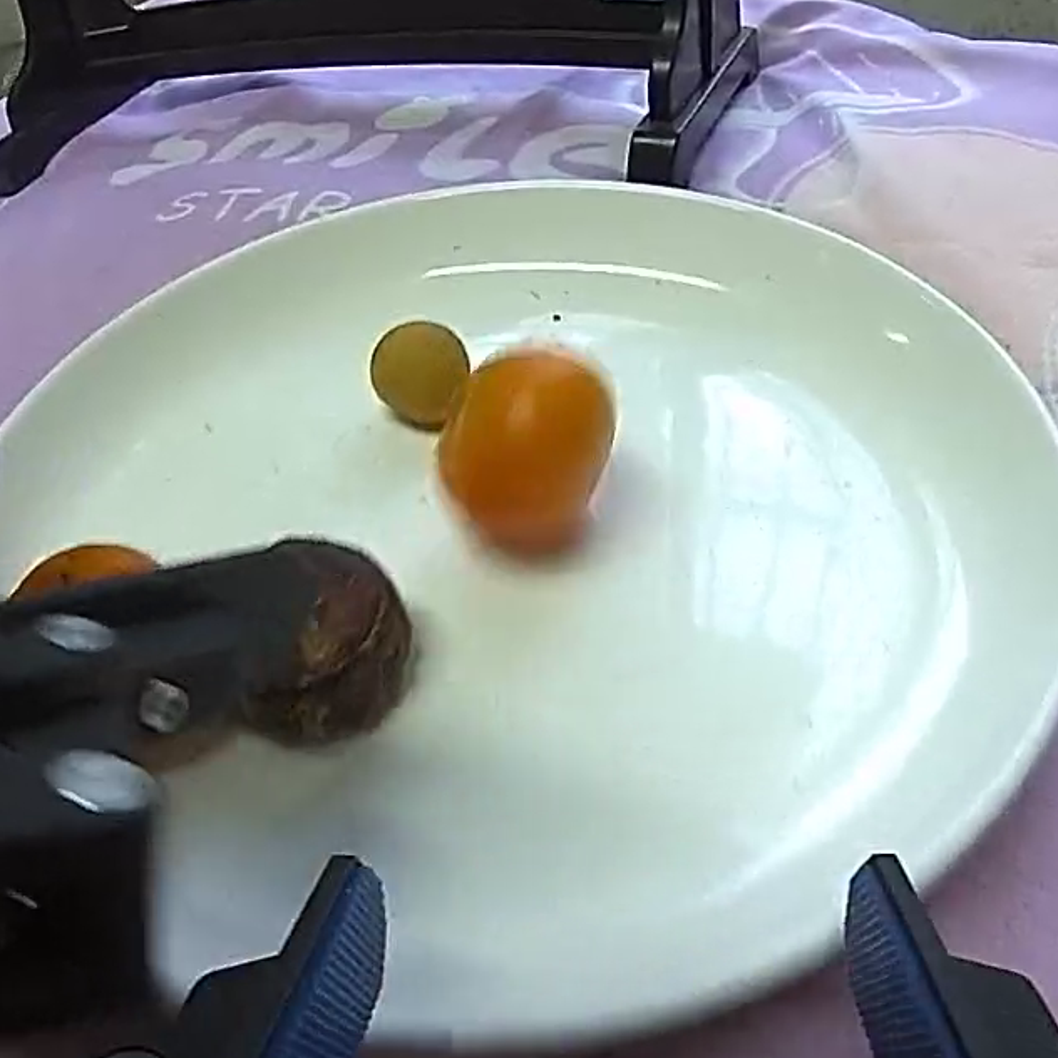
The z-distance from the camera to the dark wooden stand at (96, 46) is 43.3 cm.
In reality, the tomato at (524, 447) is 3.4 cm wide.
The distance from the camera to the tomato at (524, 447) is 21.0 cm.
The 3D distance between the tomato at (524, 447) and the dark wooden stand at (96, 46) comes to 43.1 cm.
